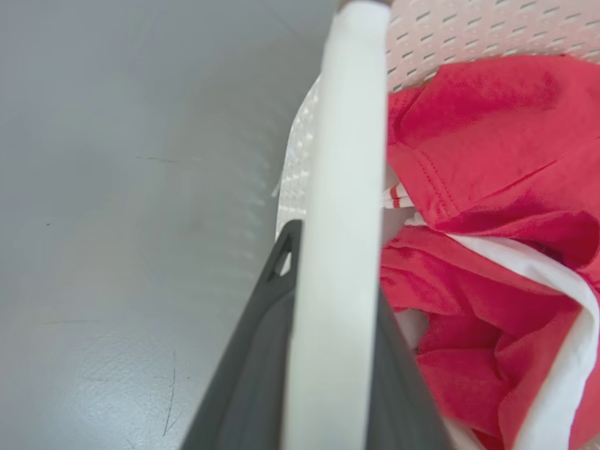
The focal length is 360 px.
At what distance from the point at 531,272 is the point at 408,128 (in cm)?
8.2

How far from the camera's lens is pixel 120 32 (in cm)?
17.2

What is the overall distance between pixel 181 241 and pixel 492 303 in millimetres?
159

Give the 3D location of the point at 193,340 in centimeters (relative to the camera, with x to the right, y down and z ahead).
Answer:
(-6.0, 6.5, 20.2)

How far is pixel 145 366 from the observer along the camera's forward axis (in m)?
0.196

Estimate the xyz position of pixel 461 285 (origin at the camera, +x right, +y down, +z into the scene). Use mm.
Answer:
(76, 29, 166)

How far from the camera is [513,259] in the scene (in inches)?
5.72

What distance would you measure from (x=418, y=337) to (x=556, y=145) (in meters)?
0.114

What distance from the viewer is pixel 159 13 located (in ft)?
0.578

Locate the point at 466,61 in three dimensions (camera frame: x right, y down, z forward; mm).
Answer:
(76, -74, 155)

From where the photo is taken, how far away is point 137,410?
0.647 ft

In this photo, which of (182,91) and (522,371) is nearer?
(522,371)

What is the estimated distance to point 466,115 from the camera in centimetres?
15.7

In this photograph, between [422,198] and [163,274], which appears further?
[163,274]

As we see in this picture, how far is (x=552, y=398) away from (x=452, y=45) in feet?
0.496

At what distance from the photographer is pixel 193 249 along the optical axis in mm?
196

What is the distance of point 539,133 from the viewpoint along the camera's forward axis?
141 millimetres

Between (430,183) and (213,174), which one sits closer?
(430,183)

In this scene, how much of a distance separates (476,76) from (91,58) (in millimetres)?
182

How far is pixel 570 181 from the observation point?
5.78 inches

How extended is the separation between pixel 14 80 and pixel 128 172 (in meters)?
0.065
